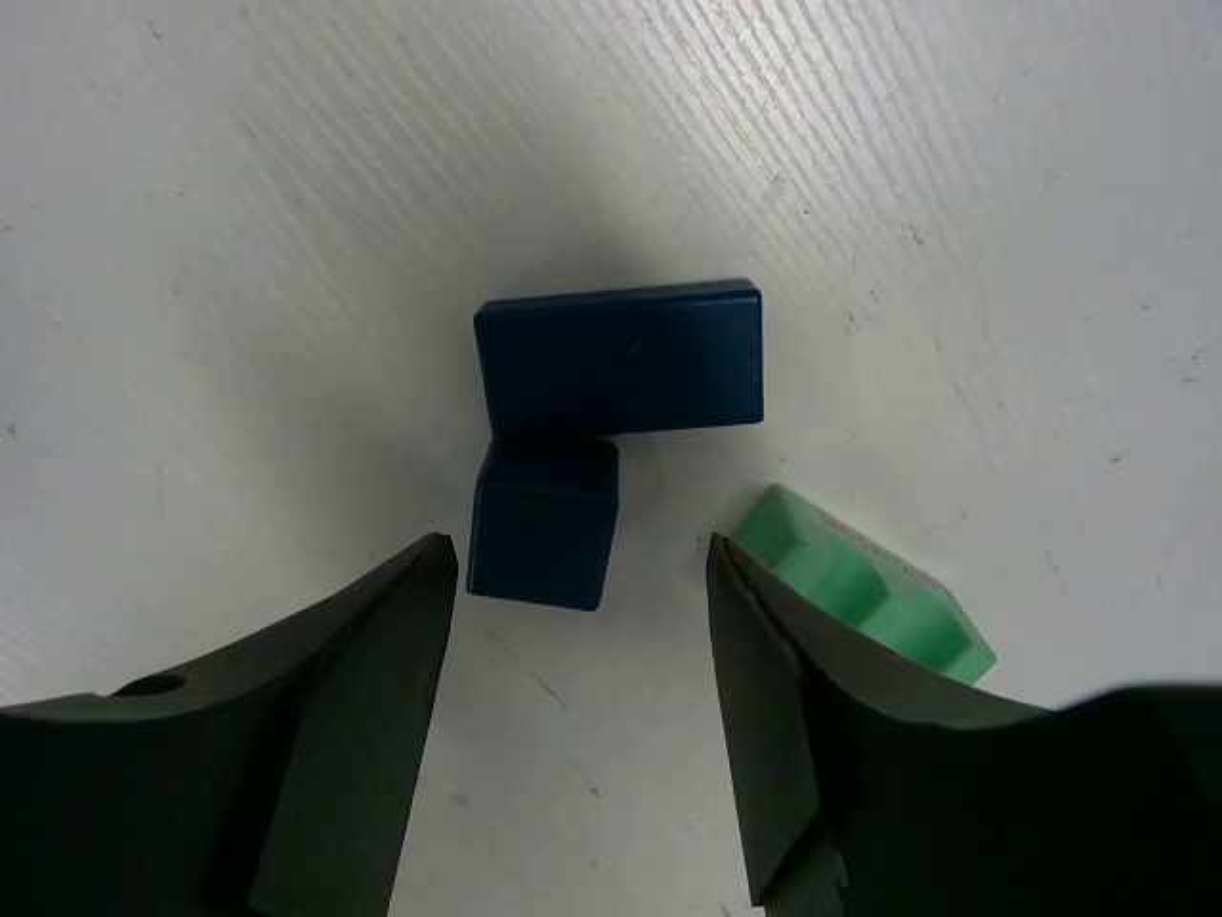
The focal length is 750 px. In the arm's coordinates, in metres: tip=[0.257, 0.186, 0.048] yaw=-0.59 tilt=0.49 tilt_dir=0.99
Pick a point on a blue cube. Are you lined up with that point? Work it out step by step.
Blue cube: at (545, 522)
Where the gripper would land: (581, 531)
Error right in the image ≈ -0.007 m
Error up in the image ≈ 0.002 m
Image right, in the arm's axes = (cos(yaw), sin(yaw)) = (cos(-0.59), sin(-0.59)) = (0.831, -0.556)
Image up, in the arm's axes = (-sin(yaw), cos(yaw)) = (0.556, 0.831)
Move = error right × image right + error up × image up = -0.007 × (0.831, -0.556) + 0.002 × (0.556, 0.831) = (-0.005, 0.006) m
Goal = tip + move = (0.257, 0.186) + (-0.005, 0.006) = (0.252, 0.192) m
Distance to move = √((-0.005)² + 0.006²) = 0.008 m
Lined up (within 0.02 m)? 0.008 < 0.02, so yes
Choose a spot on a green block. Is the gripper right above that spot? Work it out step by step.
Green block: at (869, 589)
Where the gripper would land: (581, 531)
Error right in the image ≈ 0.065 m
Error up in the image ≈ -0.017 m
Image right, in the arm's axes = (cos(yaw), sin(yaw)) = (cos(-0.59), sin(-0.59)) = (0.831, -0.556)
Image up, in the arm's axes = (-sin(yaw), cos(yaw)) = (0.556, 0.831)
Move = error right × image right + error up × image up = 0.065 × (0.831, -0.556) + (-0.017) × (0.556, 0.831) = (0.045, -0.050) m
Goal = tip + move = (0.257, 0.186) + (0.045, -0.050) = (0.302, 0.136) m
Distance to move = √(0.045² + (-0.050)²) = 0.067 m
Lined up (within 0.02 m)? 0.067 ≥ 0.02, so no
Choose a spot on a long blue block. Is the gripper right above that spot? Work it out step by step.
Long blue block: at (619, 358)
Where the gripper would land: (581, 531)
Error right in the image ≈ 0.007 m
Error up in the image ≈ 0.034 m
Image right, in the arm's axes = (cos(yaw), sin(yaw)) = (cos(-0.59), sin(-0.59)) = (0.831, -0.556)
Image up, in the arm's axes = (-sin(yaw), cos(yaw)) = (0.556, 0.831)
Move = error right × image right + error up × image up = 0.007 × (0.831, -0.556) + 0.034 × (0.556, 0.831) = (0.025, 0.024) m
Goal = tip + move = (0.257, 0.186) + (0.025, 0.024) = (0.282, 0.210) m
Distance to move = √(0.025² + 0.024²) = 0.035 m
Lined up (within 0.02 m)? 0.035 ≥ 0.02, so no
